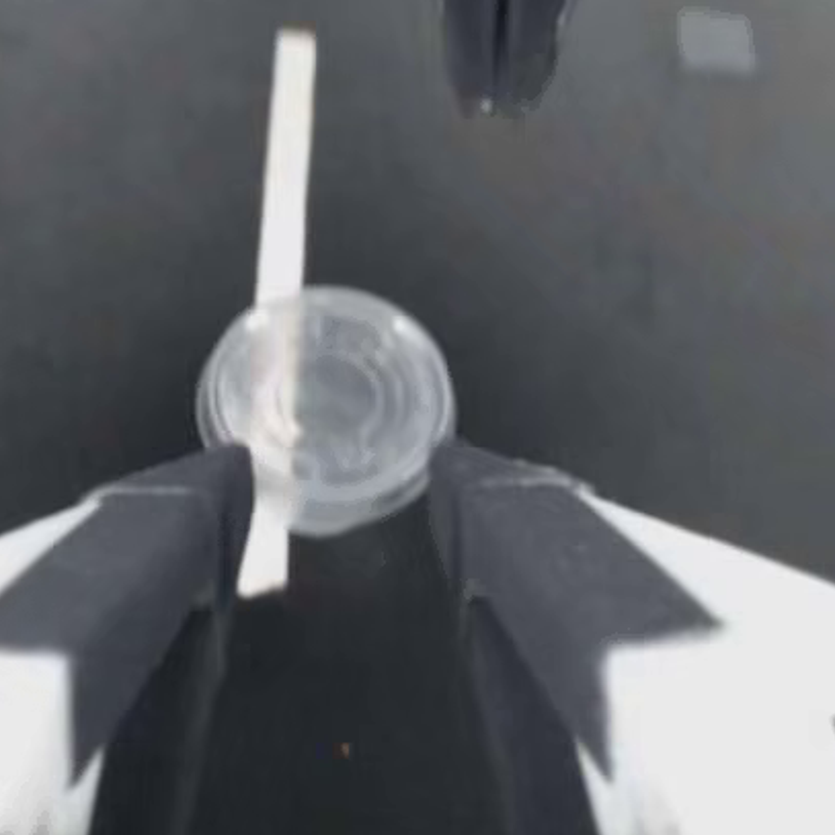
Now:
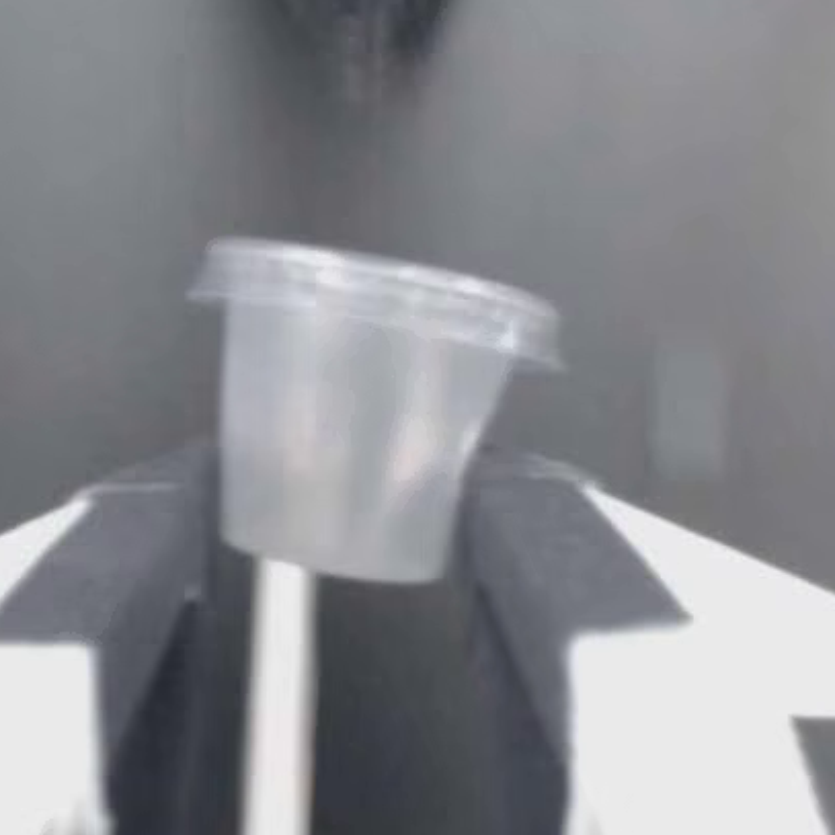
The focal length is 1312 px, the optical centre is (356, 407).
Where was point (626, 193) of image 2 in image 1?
out of view
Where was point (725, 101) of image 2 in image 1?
out of view
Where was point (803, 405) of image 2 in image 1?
[833, 36]
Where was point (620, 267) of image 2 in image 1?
out of view
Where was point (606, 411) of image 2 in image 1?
[625, 37]
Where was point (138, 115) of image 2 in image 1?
out of view
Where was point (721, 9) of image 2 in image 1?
out of view
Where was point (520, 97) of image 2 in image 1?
out of view
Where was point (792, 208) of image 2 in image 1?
out of view
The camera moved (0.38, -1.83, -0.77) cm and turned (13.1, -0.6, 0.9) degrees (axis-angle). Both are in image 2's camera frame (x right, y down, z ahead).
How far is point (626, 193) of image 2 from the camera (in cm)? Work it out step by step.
Same point in image 1: out of view, so can't triangulate
Depth ≈ 39.1 cm
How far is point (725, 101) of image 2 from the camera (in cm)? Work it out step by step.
Same point in image 1: out of view, so can't triangulate
Depth ≈ 41.8 cm
